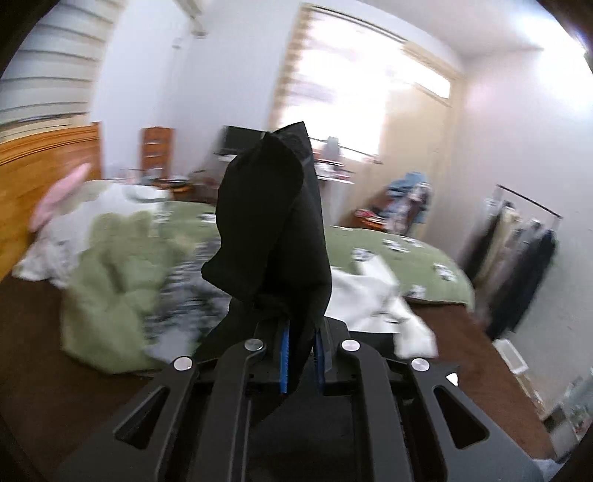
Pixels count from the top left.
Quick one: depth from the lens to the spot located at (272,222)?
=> Looking through the camera, the spot located at (272,222) is about 0.3 feet away.
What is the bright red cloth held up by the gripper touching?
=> The cloth held up by the gripper is black, not red, and it hangs down between the gripper's jaws.
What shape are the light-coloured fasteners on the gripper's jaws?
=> Round
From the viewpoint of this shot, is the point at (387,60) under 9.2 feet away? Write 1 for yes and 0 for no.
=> 1
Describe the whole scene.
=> A gripper holds up a black cloth in a bedroom with white walls. Behind it is a bed with a wooden headboard, a brown cover and rumpled green, white and grey fabrics. Farther back are a bright window, a wooden chair, a cluttered desk and a rack of hanging clothes on the right.
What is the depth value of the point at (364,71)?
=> The distance from the camera to the point at (364,71) comes out to 5.2 feet.
